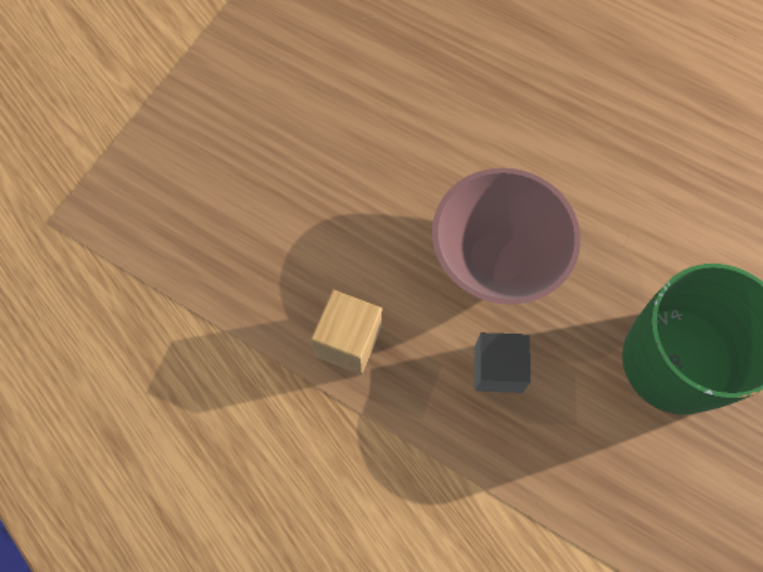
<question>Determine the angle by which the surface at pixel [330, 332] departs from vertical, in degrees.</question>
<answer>90</answer>
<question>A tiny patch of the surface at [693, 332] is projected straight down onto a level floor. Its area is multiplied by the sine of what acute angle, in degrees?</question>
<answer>90</answer>
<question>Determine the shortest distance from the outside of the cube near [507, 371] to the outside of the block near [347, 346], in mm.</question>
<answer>56</answer>
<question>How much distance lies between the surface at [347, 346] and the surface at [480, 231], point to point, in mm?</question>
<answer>118</answer>
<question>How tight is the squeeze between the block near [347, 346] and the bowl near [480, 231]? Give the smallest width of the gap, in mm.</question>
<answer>41</answer>
